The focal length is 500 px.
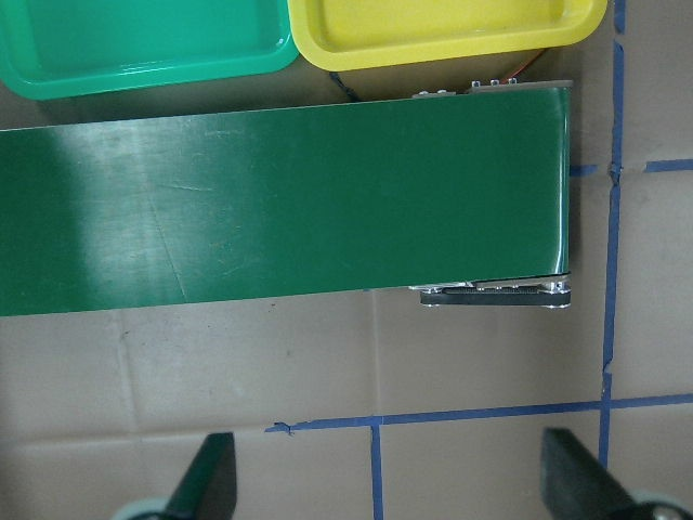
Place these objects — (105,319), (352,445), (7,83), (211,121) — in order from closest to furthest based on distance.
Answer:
1. (211,121)
2. (7,83)
3. (105,319)
4. (352,445)

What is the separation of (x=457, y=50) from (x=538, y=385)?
1.088 ft

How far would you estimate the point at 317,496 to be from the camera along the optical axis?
52.9 cm

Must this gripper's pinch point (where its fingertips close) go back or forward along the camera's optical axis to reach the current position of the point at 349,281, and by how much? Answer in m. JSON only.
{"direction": "forward", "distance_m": 0.250}

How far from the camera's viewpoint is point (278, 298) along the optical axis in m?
0.485

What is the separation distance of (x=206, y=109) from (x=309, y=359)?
0.834ft

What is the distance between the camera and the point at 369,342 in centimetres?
49.6

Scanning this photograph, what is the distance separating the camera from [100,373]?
1.631ft

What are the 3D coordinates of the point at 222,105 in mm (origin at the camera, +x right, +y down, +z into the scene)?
(-117, -135, 448)

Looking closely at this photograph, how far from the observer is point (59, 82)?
41.7 centimetres

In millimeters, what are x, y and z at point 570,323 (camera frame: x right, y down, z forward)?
(214, 66, 494)

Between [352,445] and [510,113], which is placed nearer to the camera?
[510,113]

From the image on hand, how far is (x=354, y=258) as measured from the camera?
0.406m

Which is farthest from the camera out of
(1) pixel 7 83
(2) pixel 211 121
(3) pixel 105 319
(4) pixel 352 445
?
(4) pixel 352 445

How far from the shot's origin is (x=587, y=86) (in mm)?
450

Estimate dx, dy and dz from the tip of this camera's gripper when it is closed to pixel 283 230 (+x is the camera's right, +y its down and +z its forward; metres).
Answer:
(-0.067, -0.081, 0.241)

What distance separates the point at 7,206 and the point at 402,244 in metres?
0.313

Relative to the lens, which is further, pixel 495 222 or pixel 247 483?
pixel 247 483

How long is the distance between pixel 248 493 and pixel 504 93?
46.1cm

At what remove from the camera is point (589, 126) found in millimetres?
457

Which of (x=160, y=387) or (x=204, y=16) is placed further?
(x=160, y=387)

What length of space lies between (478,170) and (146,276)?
0.915ft

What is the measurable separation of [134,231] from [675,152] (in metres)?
0.483

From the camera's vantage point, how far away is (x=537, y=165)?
0.393 m

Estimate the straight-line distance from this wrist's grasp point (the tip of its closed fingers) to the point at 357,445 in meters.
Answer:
0.383

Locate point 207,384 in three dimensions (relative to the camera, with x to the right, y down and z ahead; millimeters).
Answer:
(-146, 128, 501)

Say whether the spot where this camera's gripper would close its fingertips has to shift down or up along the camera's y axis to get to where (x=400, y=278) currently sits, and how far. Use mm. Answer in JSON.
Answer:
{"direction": "up", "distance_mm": 42}
